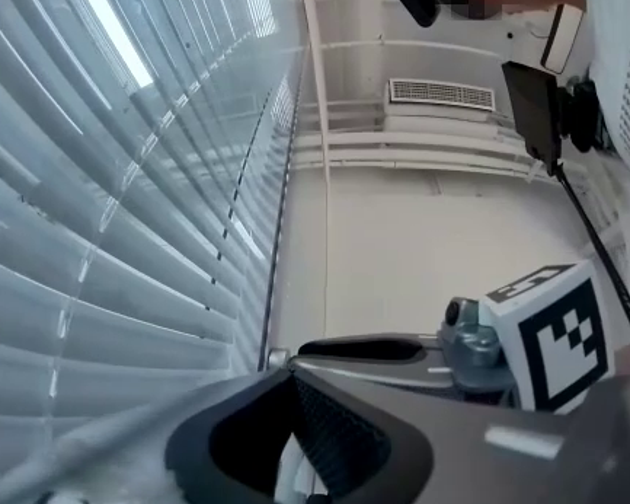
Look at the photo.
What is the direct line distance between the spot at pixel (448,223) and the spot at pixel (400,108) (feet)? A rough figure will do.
3 feet
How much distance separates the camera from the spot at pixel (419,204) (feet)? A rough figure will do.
6 feet
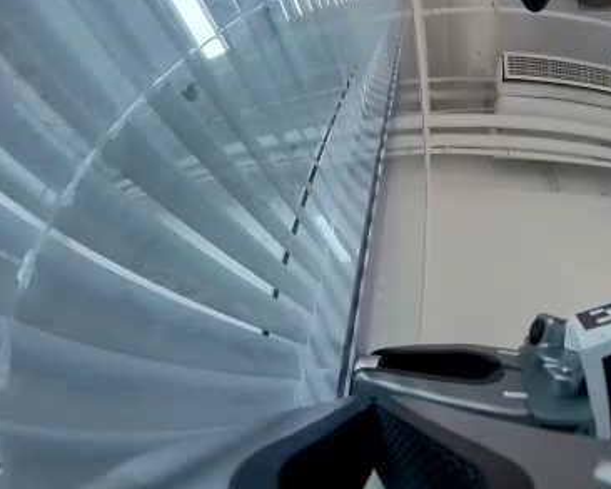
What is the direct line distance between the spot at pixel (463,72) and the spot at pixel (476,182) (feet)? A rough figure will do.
3 feet
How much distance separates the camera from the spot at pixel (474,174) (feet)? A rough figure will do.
5 feet
